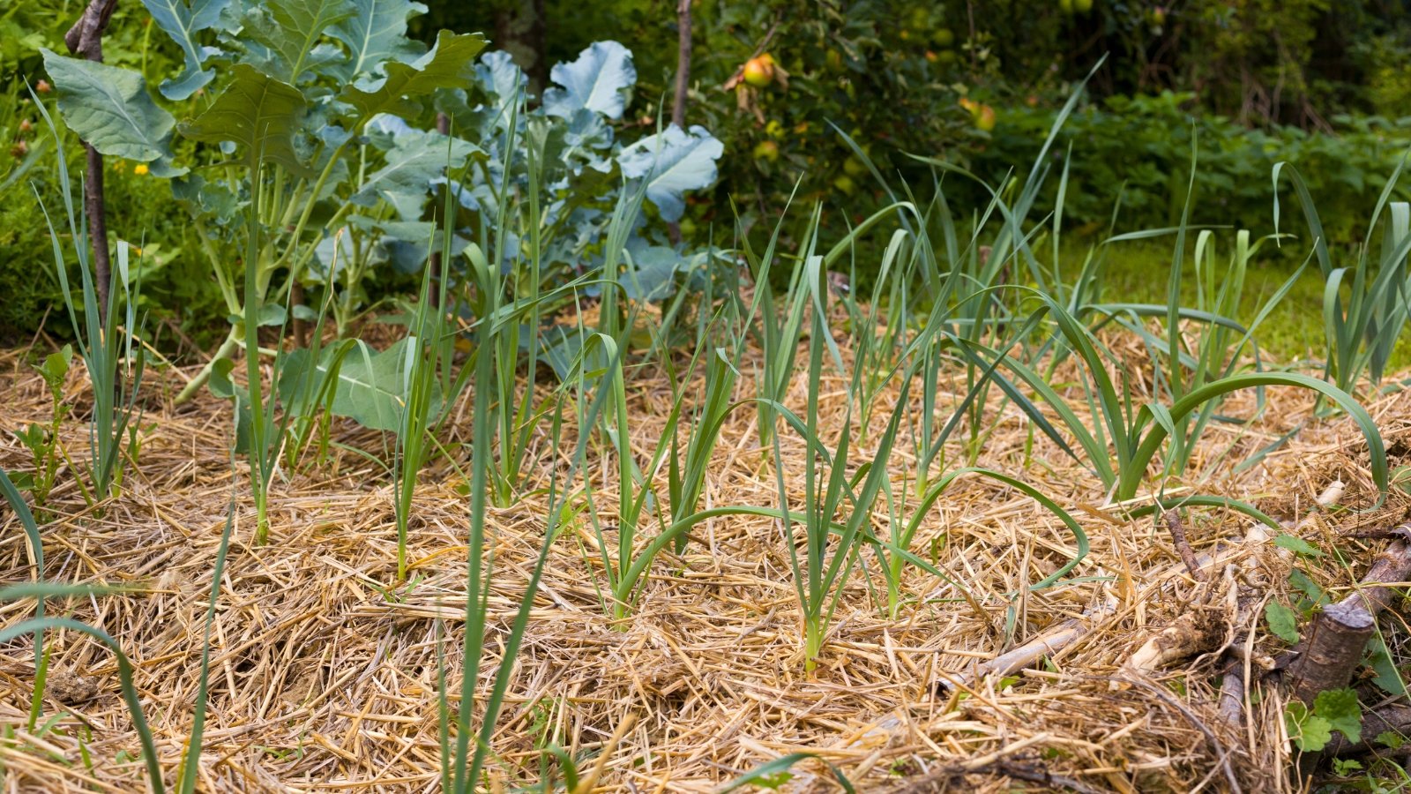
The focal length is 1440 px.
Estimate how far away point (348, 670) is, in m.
1.707
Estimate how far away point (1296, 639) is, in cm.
164.2
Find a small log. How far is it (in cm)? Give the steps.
Pixel: (1039, 646)
Endpoints: (963, 684), (1115, 606)
Size in pixels = sqrt((1115 - 963)**2 + (684 - 606)**2) = 171 px
True size ~ 20.0 cm
Depth = focal length * true size / size in pixels = 1440 * 20.0 / 171 = 168.4 cm
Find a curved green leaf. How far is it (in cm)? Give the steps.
Pixel: (420, 77)
Endpoints: (356, 109), (484, 42)
Size in pixels = sqrt((484 - 356)**2 + (109 - 42)**2) = 144 px
True size ~ 21.3 cm
Depth = focal length * true size / size in pixels = 1440 * 21.3 / 144 = 213.0 cm
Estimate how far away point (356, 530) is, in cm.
195.6
